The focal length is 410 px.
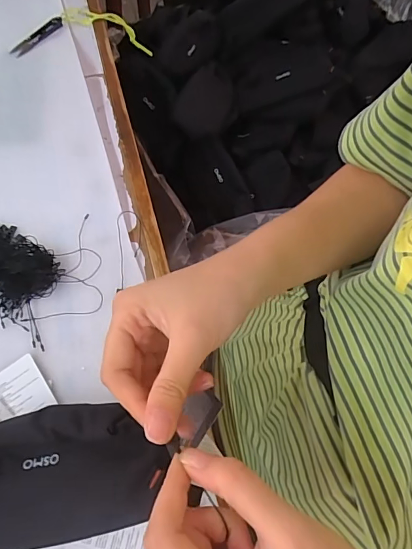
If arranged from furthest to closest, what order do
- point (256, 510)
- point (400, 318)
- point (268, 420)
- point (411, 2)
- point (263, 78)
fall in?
1. point (411, 2)
2. point (263, 78)
3. point (268, 420)
4. point (400, 318)
5. point (256, 510)

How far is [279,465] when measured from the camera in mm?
348

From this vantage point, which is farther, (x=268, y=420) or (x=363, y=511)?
(x=268, y=420)

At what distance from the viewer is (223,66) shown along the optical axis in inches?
31.86

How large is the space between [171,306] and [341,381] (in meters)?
0.150

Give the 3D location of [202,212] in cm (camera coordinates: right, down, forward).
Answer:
(-1.0, -11.4, 75.8)

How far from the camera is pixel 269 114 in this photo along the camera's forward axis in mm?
820

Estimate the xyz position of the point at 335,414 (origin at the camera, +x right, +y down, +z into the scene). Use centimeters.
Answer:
(9.2, 10.1, 31.2)

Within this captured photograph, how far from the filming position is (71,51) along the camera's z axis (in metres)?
0.555

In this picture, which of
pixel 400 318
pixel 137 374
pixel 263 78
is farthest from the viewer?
pixel 263 78

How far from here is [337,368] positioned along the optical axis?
30.7 cm

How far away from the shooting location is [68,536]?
25.9 centimetres

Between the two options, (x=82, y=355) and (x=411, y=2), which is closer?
(x=82, y=355)

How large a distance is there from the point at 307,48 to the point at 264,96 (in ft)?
0.466

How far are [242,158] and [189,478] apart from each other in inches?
26.98

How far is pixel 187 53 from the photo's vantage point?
75.8cm

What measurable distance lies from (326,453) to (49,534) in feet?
0.655

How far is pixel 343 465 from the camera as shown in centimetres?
30.1

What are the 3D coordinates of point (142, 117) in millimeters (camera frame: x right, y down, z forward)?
(-116, -283, 730)

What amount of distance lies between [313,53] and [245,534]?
0.876 meters

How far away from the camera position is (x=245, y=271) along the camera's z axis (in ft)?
0.802

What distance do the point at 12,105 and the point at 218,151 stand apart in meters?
0.370
